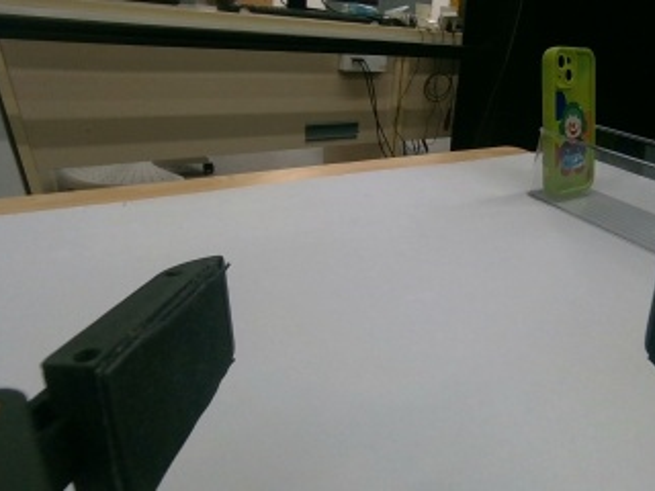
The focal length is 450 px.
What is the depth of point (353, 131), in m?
1.67
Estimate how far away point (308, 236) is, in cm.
35.8
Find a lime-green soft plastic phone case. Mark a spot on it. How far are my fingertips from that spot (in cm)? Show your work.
Where the fingertips would meet: at (430, 274), depth ≈ 11.4 cm
Lime-green soft plastic phone case: at (568, 60), depth ≈ 44.8 cm
Ahead = object depth - fingertip depth = 44.8 - 11.4 = 33.4 cm
Right of the fingertips ≈ 16.8 cm
Down from the fingertips ≈ -19.5 cm
Distance = √(ahead² + right² + down²) = √(33.4² + 16.8² + (-19.5)²) = 42.2 cm
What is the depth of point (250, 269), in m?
0.30
